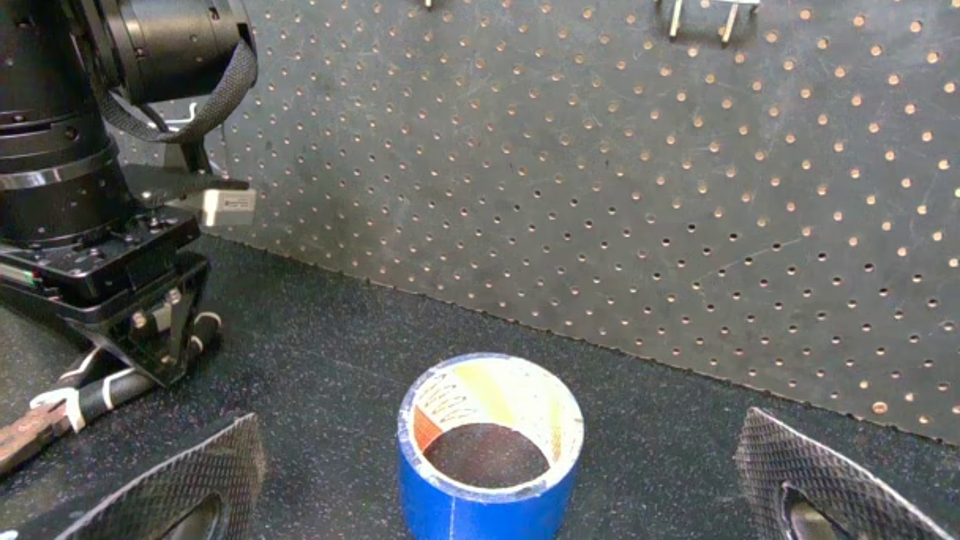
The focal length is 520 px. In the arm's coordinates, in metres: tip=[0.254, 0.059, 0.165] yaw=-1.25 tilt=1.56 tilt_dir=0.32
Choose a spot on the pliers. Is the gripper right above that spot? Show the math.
Pliers: at (46, 414)
Going straight down, the gripper lands: below the picture
Gap right in the picture: about -0.227 m
Gap up in the picture: about 0.119 m
Picture right, in the arm's axes = (cos(yaw), sin(yaw)) = (cos(-1.25), sin(-1.25)) = (0.315, -0.949)
Picture up, in the arm's axes = (-sin(yaw), cos(yaw)) = (0.949, 0.315)
Move = gap right * picture right + gap up * picture up = -0.227 * (0.315, -0.949) + 0.119 * (0.949, 0.315) = (0.041, 0.253) m
Goal = tip + move = (0.254, 0.059) + (0.041, 0.253) = (0.295, 0.312) m
Length of the move = sqrt(0.041^2 + 0.253^2) = 0.256 m
Lined up (within 0.02 m)? 0.256 >= 0.02, so no
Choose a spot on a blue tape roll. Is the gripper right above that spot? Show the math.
Blue tape roll: at (485, 444)
Going straight down, the gripper lands: below the picture
Gap right in the picture: about 0.004 m
Gap up in the picture: about 0.136 m
Picture right, in the arm's axes = (cos(yaw), sin(yaw)) = (cos(-1.25), sin(-1.25)) = (0.315, -0.949)
Picture up, in the arm's axes = (-sin(yaw), cos(yaw)) = (0.949, 0.315)
Move = gap right * picture right + gap up * picture up = 0.004 * (0.315, -0.949) + 0.136 * (0.949, 0.315) = (0.130, 0.039) m
Goal = tip + move = (0.254, 0.059) + (0.130, 0.039) = (0.384, 0.098) m
Length of the move = sqrt(0.130^2 + 0.039^2) = 0.136 m
Lined up (within 0.02 m)? 0.136 >= 0.02, so no
